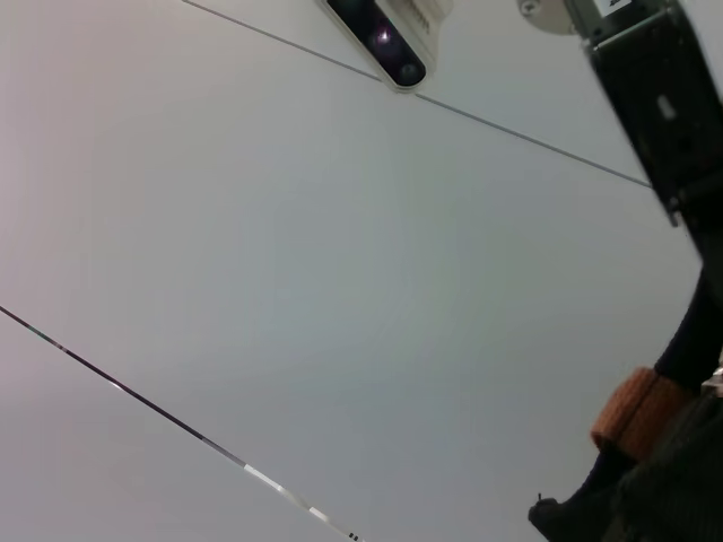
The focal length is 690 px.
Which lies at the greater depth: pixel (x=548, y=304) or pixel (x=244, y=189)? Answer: Between pixel (x=548, y=304) and pixel (x=244, y=189), the object deeper in the scene is pixel (x=244, y=189).
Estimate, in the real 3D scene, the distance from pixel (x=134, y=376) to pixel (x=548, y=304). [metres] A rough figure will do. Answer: The distance separating pixel (x=134, y=376) and pixel (x=548, y=304) is roughly 0.35 m.
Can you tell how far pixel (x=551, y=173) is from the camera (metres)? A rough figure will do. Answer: The camera is separated from pixel (x=551, y=173) by 0.61 m.
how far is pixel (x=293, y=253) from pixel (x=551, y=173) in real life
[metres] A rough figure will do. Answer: The vector from pixel (x=551, y=173) to pixel (x=293, y=253) has a length of 0.24 m.
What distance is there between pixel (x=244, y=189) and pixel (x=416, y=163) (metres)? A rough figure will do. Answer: Measured in 3D, the distance from pixel (x=244, y=189) to pixel (x=416, y=163) is 0.16 m.
